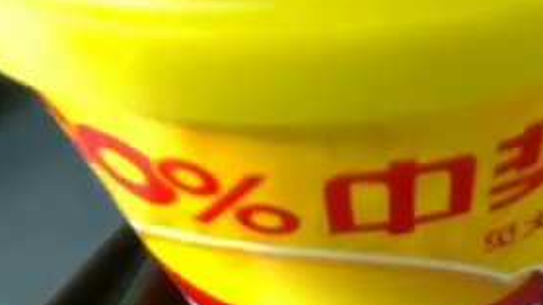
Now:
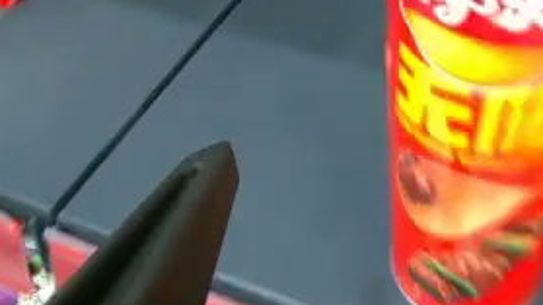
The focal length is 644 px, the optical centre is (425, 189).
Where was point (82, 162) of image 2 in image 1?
out of view
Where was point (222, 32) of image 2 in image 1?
out of view
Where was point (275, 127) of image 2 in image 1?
out of view
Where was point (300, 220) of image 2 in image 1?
out of view
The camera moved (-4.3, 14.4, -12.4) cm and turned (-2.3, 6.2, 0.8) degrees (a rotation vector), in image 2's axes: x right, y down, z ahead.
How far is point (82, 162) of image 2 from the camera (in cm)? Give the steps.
Match in image 1: out of view, so can't triangulate
Estimated depth ≈ 29.7 cm
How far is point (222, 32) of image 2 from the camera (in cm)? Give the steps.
Match in image 1: out of view, so can't triangulate
Estimated depth ≈ 35.3 cm
